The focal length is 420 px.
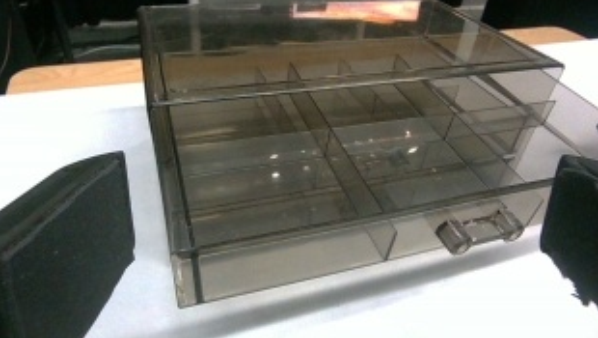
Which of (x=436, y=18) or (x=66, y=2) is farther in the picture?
(x=66, y=2)

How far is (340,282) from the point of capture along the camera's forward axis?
0.24 m

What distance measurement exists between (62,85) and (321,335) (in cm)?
35.8

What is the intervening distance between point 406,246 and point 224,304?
0.11 m

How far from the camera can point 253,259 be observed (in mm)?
139

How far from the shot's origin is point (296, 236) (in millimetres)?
139

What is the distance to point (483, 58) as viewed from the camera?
269mm

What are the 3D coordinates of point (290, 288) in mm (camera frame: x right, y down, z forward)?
(-5, 65, 232)

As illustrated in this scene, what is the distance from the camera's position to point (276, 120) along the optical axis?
0.20 metres

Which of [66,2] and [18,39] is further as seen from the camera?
[66,2]

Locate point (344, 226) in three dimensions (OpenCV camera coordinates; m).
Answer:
(0.015, 0.020, 0.144)

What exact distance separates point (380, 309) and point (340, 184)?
0.232 feet

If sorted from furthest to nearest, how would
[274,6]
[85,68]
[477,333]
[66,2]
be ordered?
[66,2], [85,68], [274,6], [477,333]

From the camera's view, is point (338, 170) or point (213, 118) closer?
point (213, 118)

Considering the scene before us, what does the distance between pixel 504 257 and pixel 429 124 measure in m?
0.10

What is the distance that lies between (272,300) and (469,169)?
0.476 feet

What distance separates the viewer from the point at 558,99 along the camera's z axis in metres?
0.24

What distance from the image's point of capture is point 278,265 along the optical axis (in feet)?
0.48

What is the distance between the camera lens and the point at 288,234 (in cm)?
13.8

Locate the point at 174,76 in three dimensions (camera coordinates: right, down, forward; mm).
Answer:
(-64, -48, 212)

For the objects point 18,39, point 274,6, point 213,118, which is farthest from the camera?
point 18,39

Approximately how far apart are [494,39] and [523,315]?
0.17 meters

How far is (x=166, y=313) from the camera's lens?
0.705 feet
